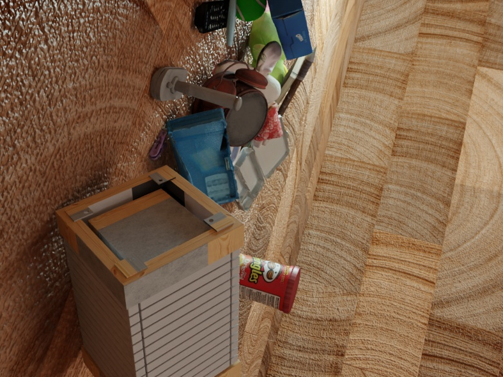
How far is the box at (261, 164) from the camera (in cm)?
125.8
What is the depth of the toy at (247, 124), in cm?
108.4
